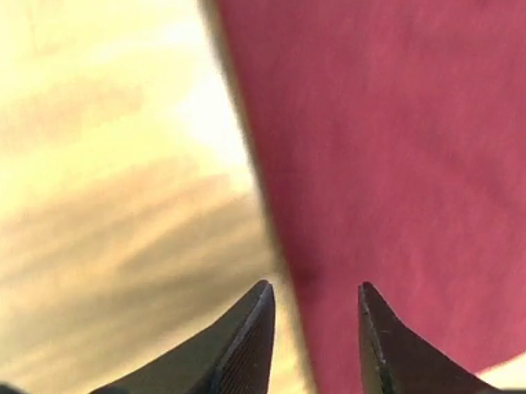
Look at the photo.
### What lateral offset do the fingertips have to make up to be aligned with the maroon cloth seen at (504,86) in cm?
Right by 6.3 cm

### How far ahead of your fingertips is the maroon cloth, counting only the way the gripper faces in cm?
6.9 cm

